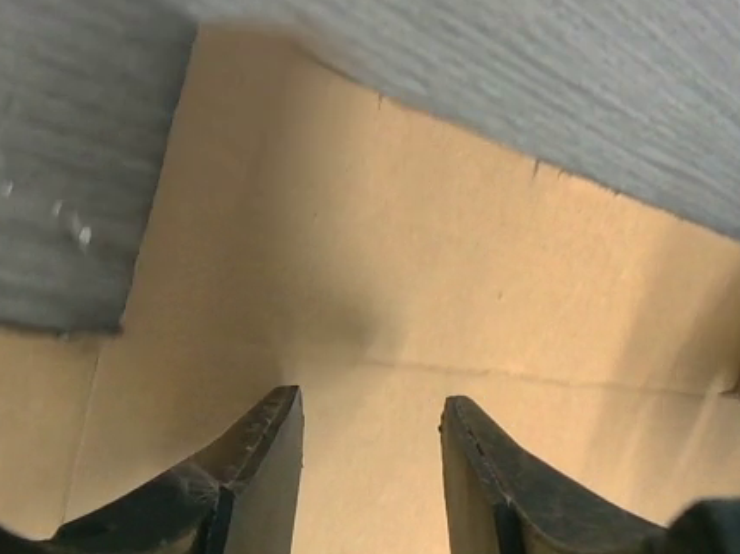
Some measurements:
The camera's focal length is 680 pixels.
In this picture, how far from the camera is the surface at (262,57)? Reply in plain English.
Seen from the camera, the surface at (262,57) lies at a depth of 0.129 m.
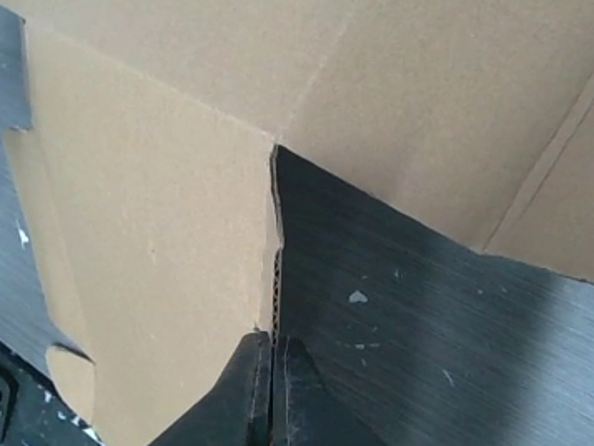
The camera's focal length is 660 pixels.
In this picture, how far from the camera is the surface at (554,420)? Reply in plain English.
Seen from the camera, the surface at (554,420) lies at a depth of 0.320 m.
